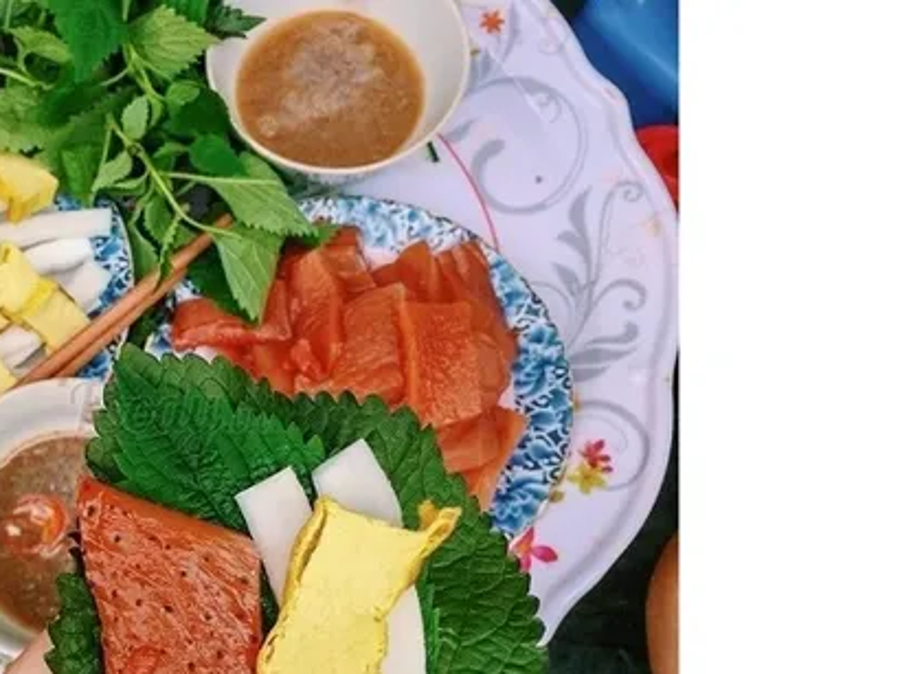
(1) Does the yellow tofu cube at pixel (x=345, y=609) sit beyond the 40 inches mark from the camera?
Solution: No
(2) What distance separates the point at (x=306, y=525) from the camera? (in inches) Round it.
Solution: 18
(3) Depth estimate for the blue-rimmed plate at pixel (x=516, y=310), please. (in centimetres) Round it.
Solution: 60
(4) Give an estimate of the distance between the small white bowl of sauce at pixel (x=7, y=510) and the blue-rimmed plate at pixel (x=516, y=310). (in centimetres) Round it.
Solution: 17
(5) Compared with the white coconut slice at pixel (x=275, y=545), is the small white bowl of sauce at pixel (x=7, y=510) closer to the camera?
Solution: No
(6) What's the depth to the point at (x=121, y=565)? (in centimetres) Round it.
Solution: 46
